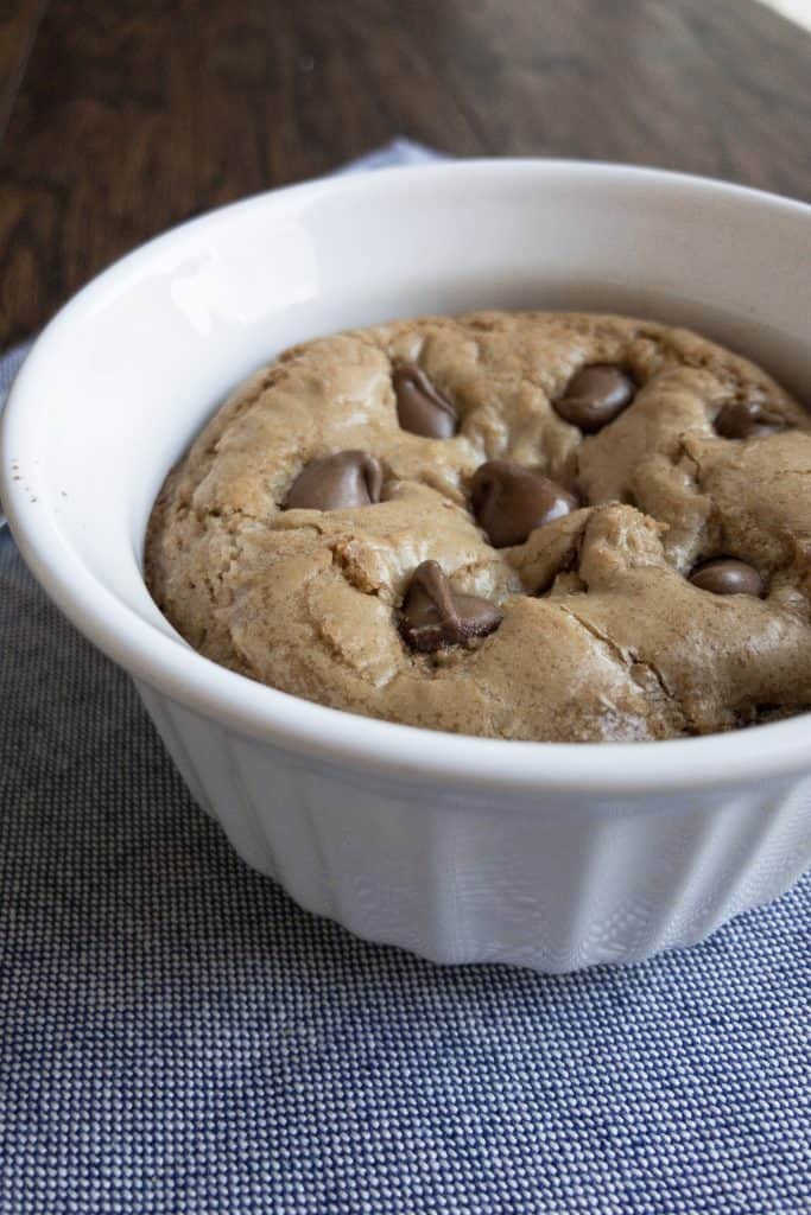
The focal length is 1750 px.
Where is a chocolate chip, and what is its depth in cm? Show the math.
Pixel: (515, 501)
Endpoints: (470, 496), (575, 508)
Size in the image = √((575 − 470)² + (508 − 496)²) = 106 px
Actual size ≈ 1.2 cm
Distance from the camera = focal length × actual size / size in the image = 1750 × 1.2 / 106 = 19.8 cm
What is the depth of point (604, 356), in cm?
22.2
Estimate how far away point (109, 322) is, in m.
0.206
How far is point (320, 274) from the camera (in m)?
0.228
